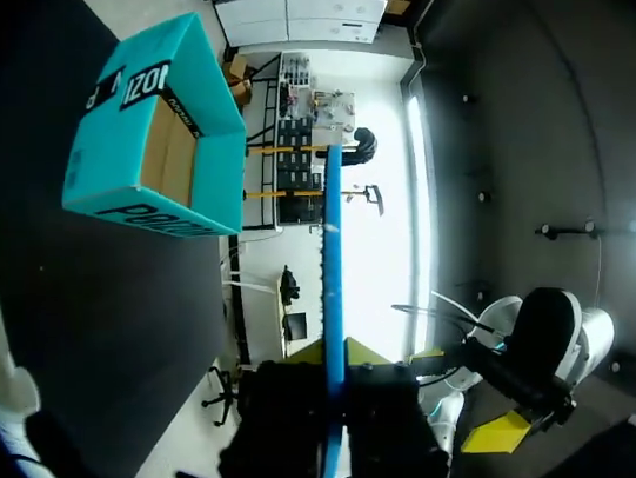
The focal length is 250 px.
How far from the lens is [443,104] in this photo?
9.441 ft

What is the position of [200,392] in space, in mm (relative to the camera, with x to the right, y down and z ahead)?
(-1069, 1332, 1704)

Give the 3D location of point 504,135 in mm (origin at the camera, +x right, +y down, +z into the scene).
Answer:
(2215, -1287, 2165)

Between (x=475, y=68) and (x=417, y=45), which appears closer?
(x=475, y=68)

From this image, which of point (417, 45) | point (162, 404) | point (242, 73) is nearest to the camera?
point (162, 404)

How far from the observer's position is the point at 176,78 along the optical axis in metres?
0.345

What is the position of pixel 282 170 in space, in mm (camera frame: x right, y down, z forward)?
(-397, -768, 2679)

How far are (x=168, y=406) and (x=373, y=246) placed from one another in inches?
114.67

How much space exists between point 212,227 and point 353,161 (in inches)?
89.10

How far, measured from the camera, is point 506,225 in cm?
234.8

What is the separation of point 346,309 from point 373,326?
461 mm

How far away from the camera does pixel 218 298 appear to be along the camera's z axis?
2.568 feet

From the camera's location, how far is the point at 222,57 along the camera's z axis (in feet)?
7.252

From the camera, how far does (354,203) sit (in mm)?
3053

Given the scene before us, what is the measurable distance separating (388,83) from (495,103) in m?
1.666

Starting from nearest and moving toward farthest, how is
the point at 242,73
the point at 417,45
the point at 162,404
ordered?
1. the point at 162,404
2. the point at 242,73
3. the point at 417,45

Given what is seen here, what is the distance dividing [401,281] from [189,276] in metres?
2.955

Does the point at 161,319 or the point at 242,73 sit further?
the point at 242,73

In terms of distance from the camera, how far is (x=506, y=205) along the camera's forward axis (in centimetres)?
232.8

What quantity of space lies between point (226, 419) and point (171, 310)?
8.196 ft

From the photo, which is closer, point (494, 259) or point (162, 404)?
point (162, 404)

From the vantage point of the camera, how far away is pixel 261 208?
2.994 metres

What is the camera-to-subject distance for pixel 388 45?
2486mm
